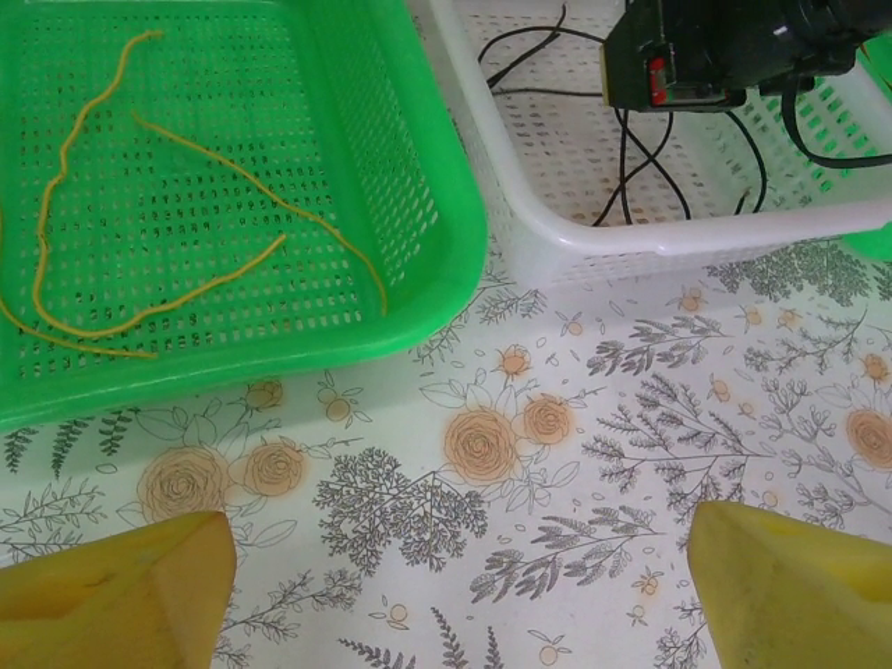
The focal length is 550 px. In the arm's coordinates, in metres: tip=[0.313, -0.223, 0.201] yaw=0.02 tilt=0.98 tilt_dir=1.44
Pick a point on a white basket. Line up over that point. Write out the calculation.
White basket: pixel (544, 152)
Spot straight below the gripper: (374, 599)
Gap right in the image ≈ 0.103 m
Gap up in the image ≈ 0.289 m
Image right, in the arm's axes = (cos(yaw), sin(yaw)) = (cos(0.02), sin(0.02)) = (1.000, 0.020)
Image up, in the arm's axes = (-sin(yaw), cos(yaw)) = (-0.020, 1.000)
Move = gap right × image right + gap up × image up = 0.103 × (1.000, 0.020) + 0.289 × (-0.020, 1.000) = (0.097, 0.291) m
Target = tip + move = (0.313, -0.223) + (0.097, 0.291) = (0.410, 0.068) m
Length of the move = √(0.097² + 0.291²) = 0.307 m
Lined up before the move (within 0.02 m)? 0.307 ≥ 0.02, so no
